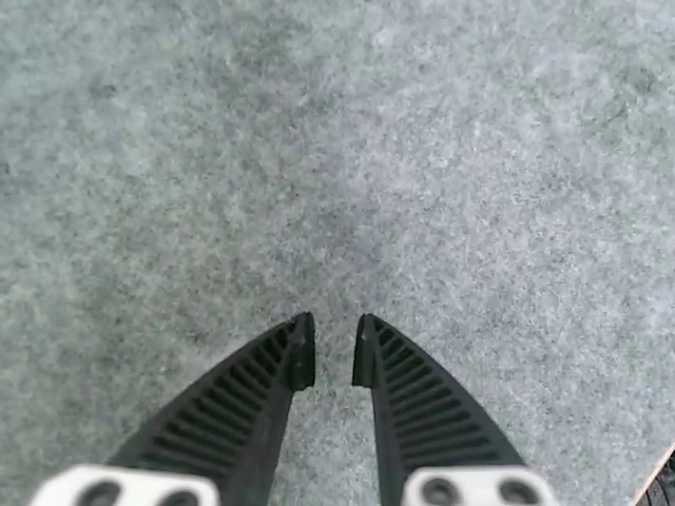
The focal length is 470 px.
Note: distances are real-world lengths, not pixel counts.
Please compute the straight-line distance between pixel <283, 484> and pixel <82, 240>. 9.1 cm.
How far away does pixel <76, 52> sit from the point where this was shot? 14.3 cm.
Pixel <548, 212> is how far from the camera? 17.3 cm.
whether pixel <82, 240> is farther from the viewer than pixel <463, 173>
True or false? False.
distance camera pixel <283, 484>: 13.9 cm.
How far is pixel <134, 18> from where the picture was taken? 14.8 cm.
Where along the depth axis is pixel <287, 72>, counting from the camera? 15.8 cm.
